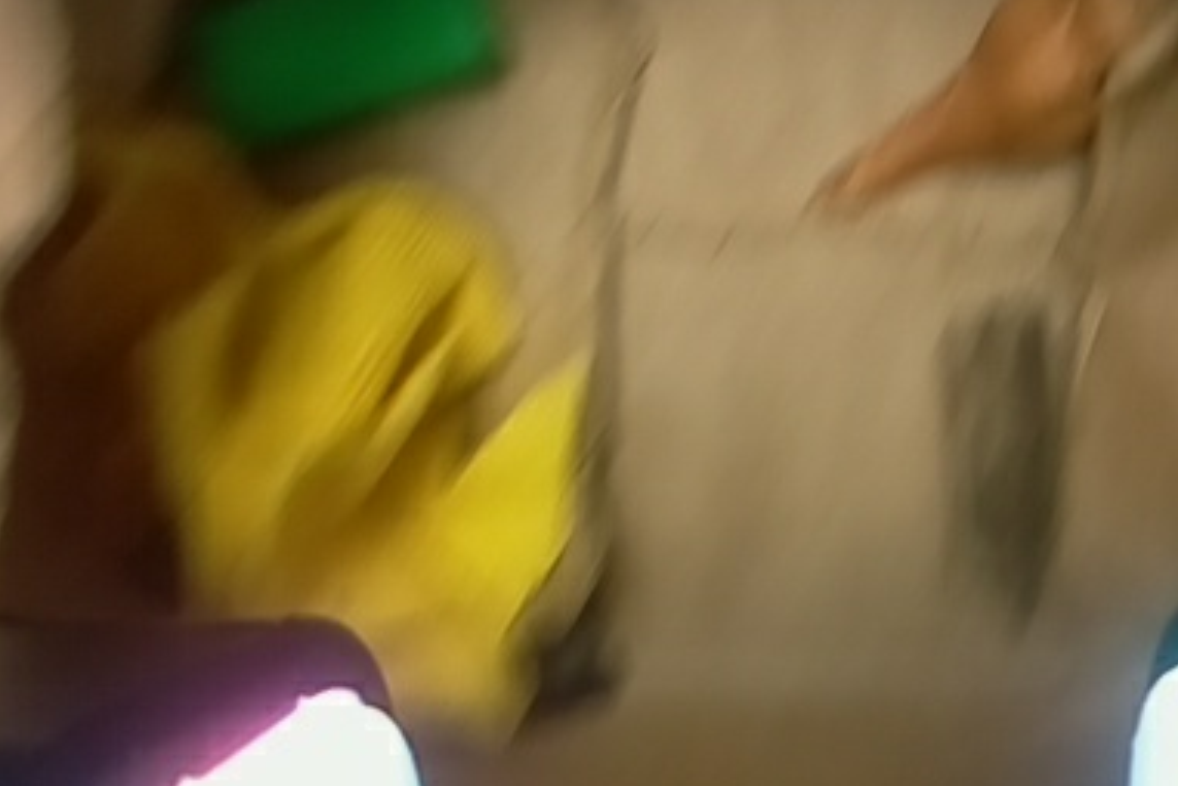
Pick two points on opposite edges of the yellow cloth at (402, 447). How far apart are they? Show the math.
True size ≈ 7.9 cm
Endpoints: (149, 386), (573, 488)
Apparent size = √((573 - 149)² + (488 - 386)²) = 436 px
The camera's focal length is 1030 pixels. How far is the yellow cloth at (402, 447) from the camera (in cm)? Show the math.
Distance from the camera = focal length × true size / apparent size = 1030 × 7.9 / 436 = 18.7 cm
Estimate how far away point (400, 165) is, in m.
0.229
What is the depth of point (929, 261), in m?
0.229
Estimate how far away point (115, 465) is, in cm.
16.4
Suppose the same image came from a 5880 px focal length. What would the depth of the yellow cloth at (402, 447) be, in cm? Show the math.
Distance from the camera = focal length × true size / apparent size = 5880 × 7.9 / 436 = 106.5 cm
